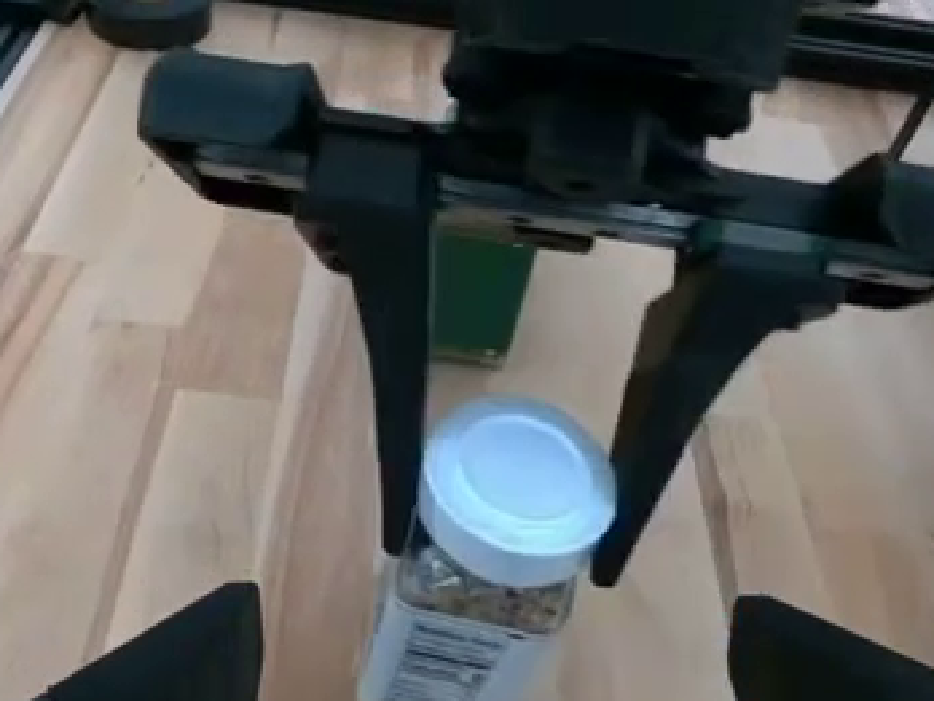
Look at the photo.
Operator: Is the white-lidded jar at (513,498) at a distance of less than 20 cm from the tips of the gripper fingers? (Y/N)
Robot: Y
